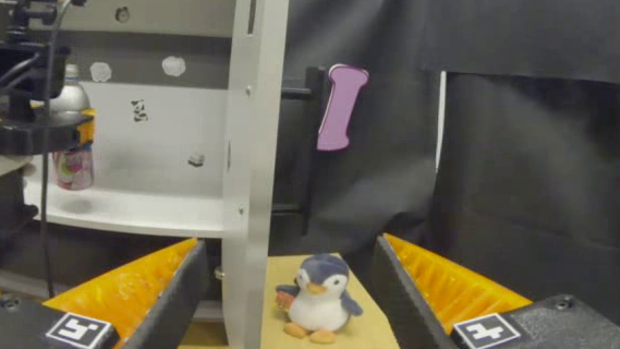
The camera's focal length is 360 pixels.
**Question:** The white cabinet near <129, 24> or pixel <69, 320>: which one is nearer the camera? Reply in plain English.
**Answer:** Measured from the camera, the closer of the white cabinet near <129, 24> and pixel <69, 320> is pixel <69, 320>.

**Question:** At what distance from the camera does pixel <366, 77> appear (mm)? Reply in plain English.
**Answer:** The estimated depth of pixel <366, 77> from the camera is 1006 millimeters.

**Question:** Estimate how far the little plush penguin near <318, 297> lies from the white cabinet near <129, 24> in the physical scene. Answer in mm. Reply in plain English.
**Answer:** The vector from the white cabinet near <129, 24> to the little plush penguin near <318, 297> has a length of 723 millimeters.

